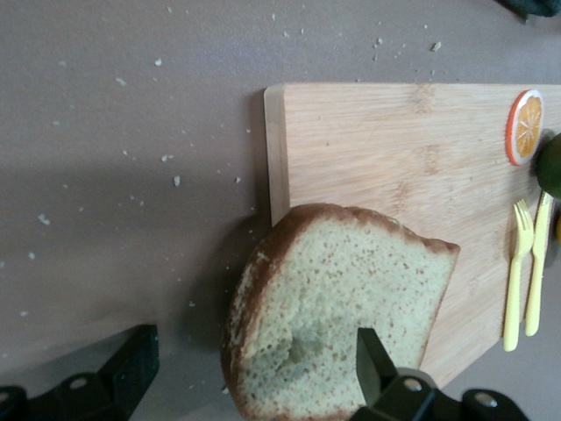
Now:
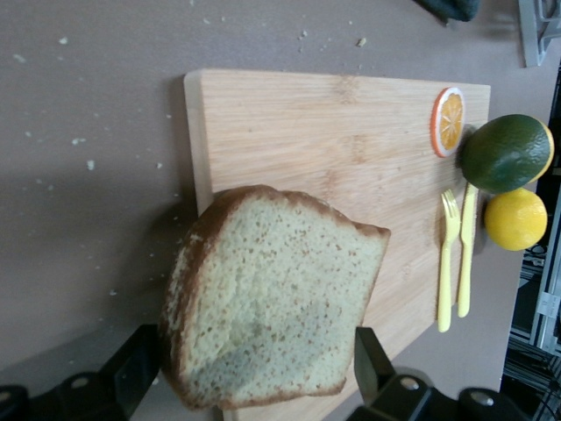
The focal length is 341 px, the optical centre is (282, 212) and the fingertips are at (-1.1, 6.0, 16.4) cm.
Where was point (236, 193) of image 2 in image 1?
[305, 214]
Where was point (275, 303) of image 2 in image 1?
[338, 323]
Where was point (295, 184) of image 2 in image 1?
[368, 198]
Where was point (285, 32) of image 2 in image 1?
[360, 40]
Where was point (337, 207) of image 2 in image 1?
[406, 221]
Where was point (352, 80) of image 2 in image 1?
[428, 88]
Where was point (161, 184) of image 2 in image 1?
[239, 198]
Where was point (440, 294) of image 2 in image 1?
[507, 310]
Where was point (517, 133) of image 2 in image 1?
out of view
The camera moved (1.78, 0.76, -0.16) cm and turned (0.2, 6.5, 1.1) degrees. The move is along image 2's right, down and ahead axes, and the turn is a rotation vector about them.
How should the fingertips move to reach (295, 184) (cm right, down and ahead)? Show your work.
Same point in image 1: (368, 198)
Lens distortion: small
With the camera's turn undone = (368, 198) rotated by (-0.2, -6.5, -1.1) degrees = (328, 198)
Disparity in x = 328 − 295 = 33 px
Pixels from centre = 328 − 282 = 46 px
Depth = (focal length × move right − pixels from centre × move ahead) / disparity = (341 × 1.78 − 46 × (-0.16)) / 33 = (606.98 − (-7.36)) / 33 = 614.34 / 33 = 18.6 cm
Right of the camera = (x − centre x) × depth / focal length = (295 − 282) × 18.6 / 341 = 0.7 cm
Down from the camera = (y − centre y) × depth / focal length = (184 − 212) × 18.6 / 341 = -1.5 cm
From the fingertips = (right, down, depth) − fingertips = (0.7, -1.5, 18.6) − (-1.1, 6.0, 16.4) = (1.8, -7.5, 2.2) cm
Between the fingers? no
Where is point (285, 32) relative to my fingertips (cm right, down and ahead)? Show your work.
Same point in image 1: (360, 40)
Lens distortion: small
With the camera's turn undone = (360, 40) rotated by (-0.2, -6.5, -1.1) degrees = (317, 44)
Disparity in x = 317 − 285 = 32 px
Pixels from centre = 317 − 282 = 35 px
Depth = (focal length × move right − pixels from centre × move ahead) / disparity = (341 × 1.78 − 35 × (-0.16)) / 32 = (606.98 − (-5.6)) / 32 = 612.58 / 32 = 19.1 cm
Right of the camera ≈ 0.2 cm
Down from the camera ≈ -10.2 cm
From the fingertips = (right, down, depth) − fingertips = (0.2, -10.2, 19.1) − (-1.1, 6.0, 16.4) = (1.3, -16.2, 2.7) cm
Between the fingers? no
